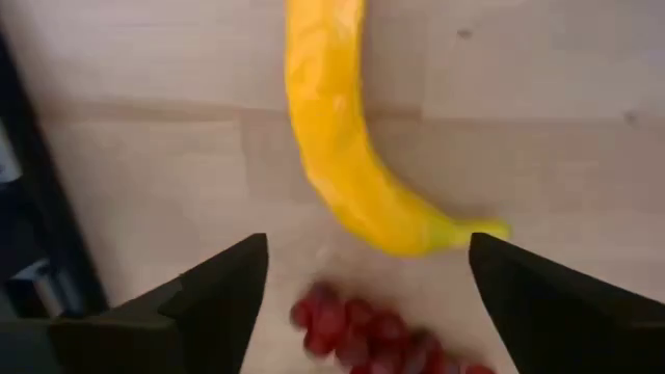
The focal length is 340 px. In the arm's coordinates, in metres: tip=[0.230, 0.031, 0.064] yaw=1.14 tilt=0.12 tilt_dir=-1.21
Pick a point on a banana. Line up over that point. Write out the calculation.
Banana: at (343, 145)
Spot straight below the gripper: (367, 197)
Offset right in the picture ≈ -0.010 m
Offset up in the picture ≈ 0.022 m
Picture right, in the arm's axes = (cos(yaw), sin(yaw)) = (cos(1.14), sin(1.14)) = (0.418, 0.909)
Picture up, in the arm's axes = (-sin(yaw), cos(yaw)) = (-0.909, 0.418)
Move = offset right * picture right + offset up * picture up = -0.010 * (0.418, 0.909) + 0.022 * (-0.909, 0.418) = (-0.024, 0.000) m
Goal = tip + move = (0.230, 0.031) + (-0.024, 0.000) = (0.206, 0.031) m
Length of the move = sqrt((-0.024)^2 + 0.000^2) = 0.024 m
Lined up before the move (within 0.02 m)? 0.024 >= 0.02, so no
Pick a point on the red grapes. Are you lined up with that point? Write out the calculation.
Red grapes: at (363, 335)
Spot straight below the gripper: (367, 197)
Offset right in the picture ≈ 0.001 m
Offset up in the picture ≈ -0.084 m
Picture right, in the arm's axes = (cos(yaw), sin(yaw)) = (cos(1.14), sin(1.14)) = (0.418, 0.909)
Picture up, in the arm's axes = (-sin(yaw), cos(yaw)) = (-0.909, 0.418)
Move = offset right * picture right + offset up * picture up = 0.001 * (0.418, 0.909) + (-0.084) * (-0.909, 0.418) = (0.077, -0.034) m
Goal = tip + move = (0.230, 0.031) + (0.077, -0.034) = (0.307, -0.003) m
Length of the move = sqrt(0.077^2 + (-0.034)^2) = 0.084 m
Lined up (within 0.02 m)? 0.084 >= 0.02, so no
